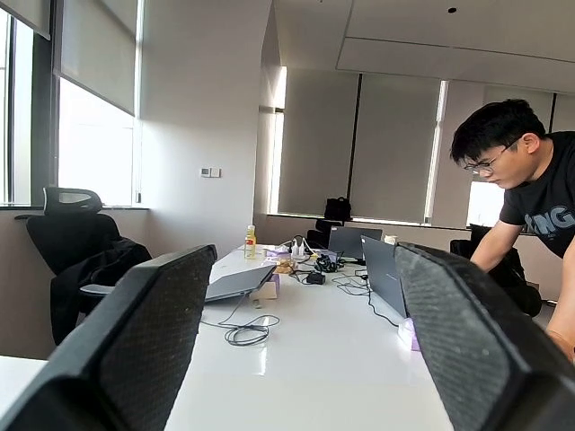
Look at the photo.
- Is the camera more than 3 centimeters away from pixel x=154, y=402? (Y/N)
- Y
